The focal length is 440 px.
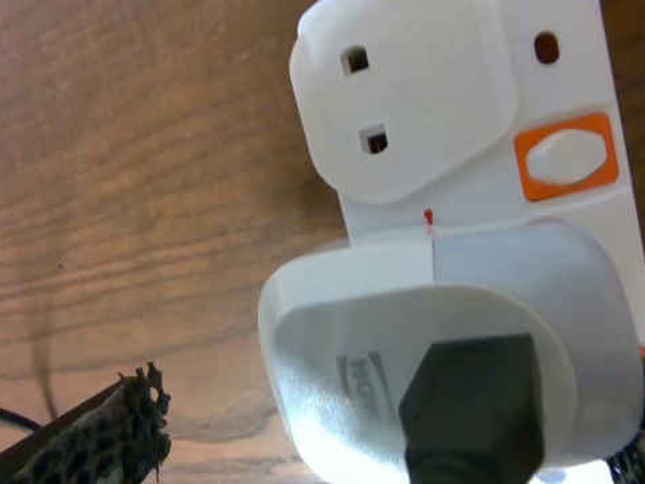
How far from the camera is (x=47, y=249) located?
185 millimetres

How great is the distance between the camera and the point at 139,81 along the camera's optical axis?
0.156 metres

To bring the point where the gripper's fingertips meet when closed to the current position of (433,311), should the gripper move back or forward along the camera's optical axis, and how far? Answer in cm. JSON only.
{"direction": "back", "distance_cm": 2.2}

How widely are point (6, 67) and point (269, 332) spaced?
0.163 meters

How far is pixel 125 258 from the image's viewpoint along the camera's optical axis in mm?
172

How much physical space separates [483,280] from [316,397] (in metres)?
0.040

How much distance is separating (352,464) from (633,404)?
0.174 ft

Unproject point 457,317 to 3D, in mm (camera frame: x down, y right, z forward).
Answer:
(13, 23, 71)

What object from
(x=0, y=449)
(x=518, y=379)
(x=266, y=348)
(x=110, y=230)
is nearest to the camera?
(x=518, y=379)

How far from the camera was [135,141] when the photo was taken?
0.161m

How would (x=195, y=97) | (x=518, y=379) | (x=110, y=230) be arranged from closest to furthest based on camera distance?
(x=518, y=379), (x=195, y=97), (x=110, y=230)

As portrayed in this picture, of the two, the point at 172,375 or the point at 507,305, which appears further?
the point at 172,375

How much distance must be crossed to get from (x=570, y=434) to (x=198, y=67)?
14.4 centimetres

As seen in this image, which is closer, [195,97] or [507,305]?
[507,305]

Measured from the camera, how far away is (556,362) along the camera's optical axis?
67 mm

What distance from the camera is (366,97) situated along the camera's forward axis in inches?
3.98

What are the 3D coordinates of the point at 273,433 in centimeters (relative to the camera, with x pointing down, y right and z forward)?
(7.1, -1.8, 16.3)

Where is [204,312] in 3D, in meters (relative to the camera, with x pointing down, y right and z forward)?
(0.026, -0.043, 0.164)

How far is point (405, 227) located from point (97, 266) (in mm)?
131

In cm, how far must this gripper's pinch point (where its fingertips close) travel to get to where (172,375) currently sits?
10.4

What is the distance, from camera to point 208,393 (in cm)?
17.0

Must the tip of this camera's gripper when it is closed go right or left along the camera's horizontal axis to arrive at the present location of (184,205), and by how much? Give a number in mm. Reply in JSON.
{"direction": "left", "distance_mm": 55}

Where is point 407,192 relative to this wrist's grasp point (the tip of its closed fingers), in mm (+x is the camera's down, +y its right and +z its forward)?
(-46, 14, 8)

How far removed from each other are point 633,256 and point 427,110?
0.057m

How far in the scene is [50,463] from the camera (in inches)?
2.64

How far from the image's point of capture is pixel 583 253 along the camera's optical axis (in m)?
0.070

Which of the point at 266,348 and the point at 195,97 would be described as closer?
the point at 266,348
